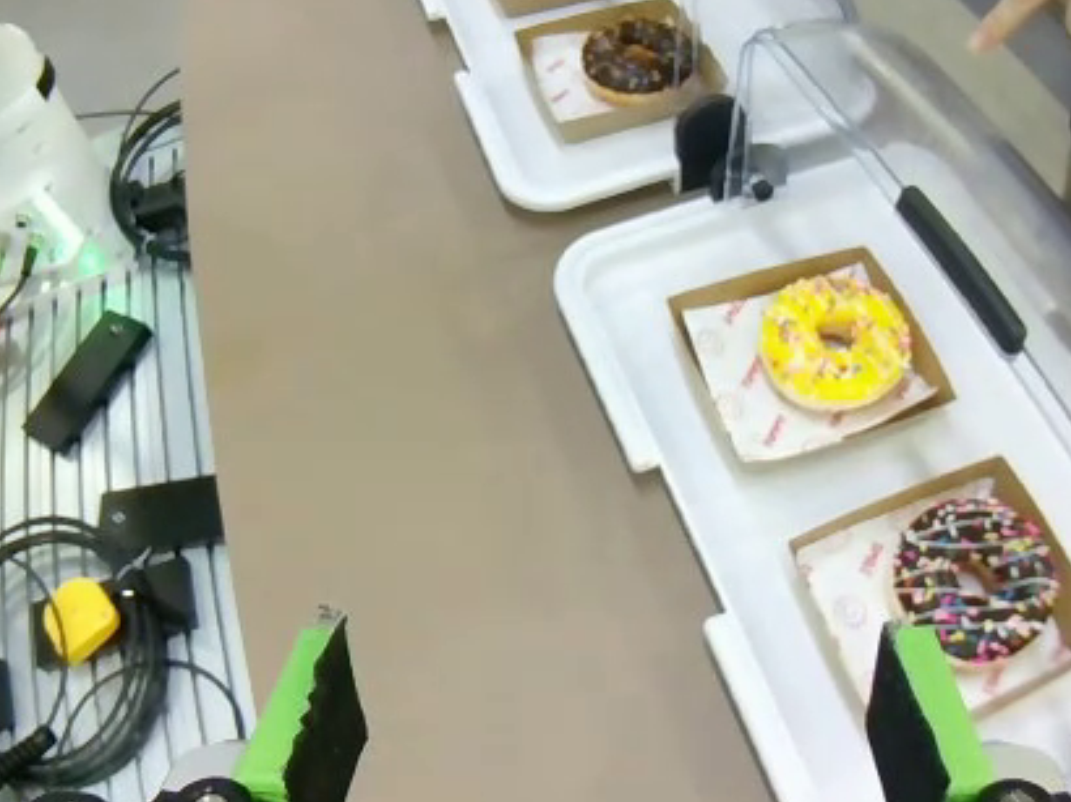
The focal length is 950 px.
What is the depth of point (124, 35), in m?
2.39
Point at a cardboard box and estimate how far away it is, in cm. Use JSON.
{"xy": [845, 560], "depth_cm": 50.3}
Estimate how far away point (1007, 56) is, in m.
2.06
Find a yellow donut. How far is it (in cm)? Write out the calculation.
Position in the image: (834, 333)
Edges: (761, 344), (910, 344)
Size in the image = 910 - 761 = 149 px
Actual size ≈ 9.2 cm
Depth = focal length * actual size / size in the image = 950 * 9.2 / 149 = 58.7 cm
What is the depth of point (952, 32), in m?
2.13
